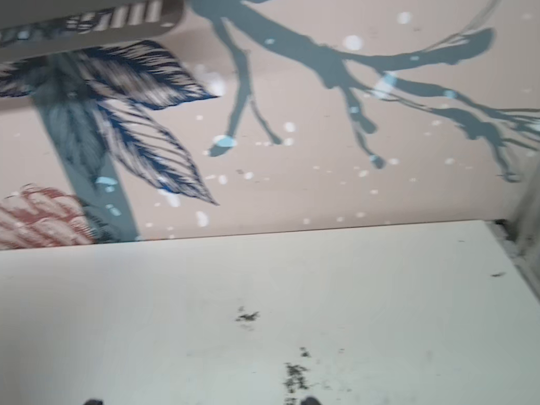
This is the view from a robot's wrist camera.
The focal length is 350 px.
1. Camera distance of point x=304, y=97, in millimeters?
457
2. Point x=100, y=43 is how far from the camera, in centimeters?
24.6
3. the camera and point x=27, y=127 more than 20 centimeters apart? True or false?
true
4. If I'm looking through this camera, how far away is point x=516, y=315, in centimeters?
45.6
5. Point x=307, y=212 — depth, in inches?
22.2
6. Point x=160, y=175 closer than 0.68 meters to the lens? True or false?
true
